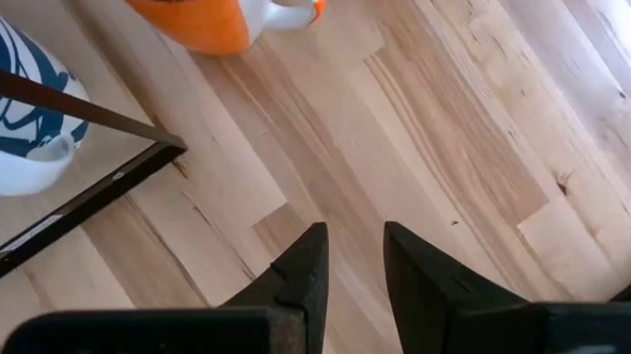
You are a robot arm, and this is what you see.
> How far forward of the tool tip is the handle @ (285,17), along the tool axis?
Roughly 0.141 m
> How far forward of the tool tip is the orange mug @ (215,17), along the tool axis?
Roughly 0.096 m
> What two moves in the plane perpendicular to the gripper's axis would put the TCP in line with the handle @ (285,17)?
Left 0.037 m, then up 0.074 m
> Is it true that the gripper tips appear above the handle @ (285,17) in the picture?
No
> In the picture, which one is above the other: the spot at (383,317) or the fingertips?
The fingertips
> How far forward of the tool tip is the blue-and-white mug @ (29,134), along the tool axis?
Roughly 0.055 m
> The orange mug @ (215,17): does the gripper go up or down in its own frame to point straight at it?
Up
